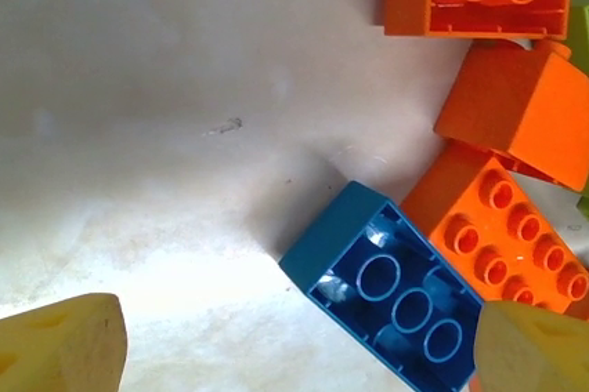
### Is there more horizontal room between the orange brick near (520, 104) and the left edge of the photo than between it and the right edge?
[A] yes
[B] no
A

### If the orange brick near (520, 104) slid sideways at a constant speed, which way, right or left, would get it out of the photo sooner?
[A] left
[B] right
B

